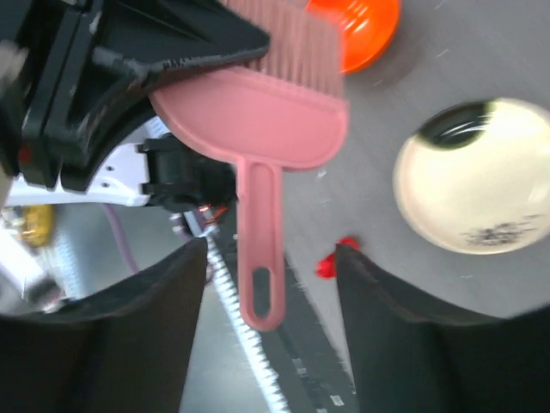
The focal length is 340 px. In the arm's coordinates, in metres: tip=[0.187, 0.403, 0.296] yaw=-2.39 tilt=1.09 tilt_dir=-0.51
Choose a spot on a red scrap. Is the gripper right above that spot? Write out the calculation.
Red scrap: at (325, 271)
Spot straight below the gripper: (280, 247)
Error right in the image ≈ -0.075 m (measured parallel to the ground, though from here the point appears right of the landing spot)
Error up in the image ≈ -0.026 m
Image right, in the arm's axes = (cos(yaw), sin(yaw)) = (cos(-2.39), sin(-2.39)) = (-0.731, -0.683)
Image up, in the arm's axes = (-sin(yaw), cos(yaw)) = (0.683, -0.731)
Move = error right × image right + error up × image up = -0.075 × (-0.731, -0.683) + (-0.026) × (0.683, -0.731) = (0.037, 0.070) m
Target = tip + move = (0.187, 0.403) + (0.037, 0.070) = (0.224, 0.473) m
Length of the move = √(0.037² + 0.070²) = 0.079 m
Lined up (within 0.02 m)? 0.079 ≥ 0.02, so no
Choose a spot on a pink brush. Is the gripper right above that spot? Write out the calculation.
Pink brush: at (270, 116)
Spot straight below the gripper: (280, 247)
Error right in the image ≈ -0.011 m
Error up in the image ≈ 0.069 m
Image right, in the arm's axes = (cos(yaw), sin(yaw)) = (cos(-2.39), sin(-2.39)) = (-0.731, -0.683)
Image up, in the arm's axes = (-sin(yaw), cos(yaw)) = (0.683, -0.731)
Move = error right × image right + error up × image up = -0.011 × (-0.731, -0.683) + 0.069 × (0.683, -0.731) = (0.055, -0.043) m
Target = tip + move = (0.187, 0.403) + (0.055, -0.043) = (0.242, 0.360) m
Length of the move = √(0.055² + (-0.043)²) = 0.070 m
Lined up (within 0.02 m)? 0.070 ≥ 0.02, so no
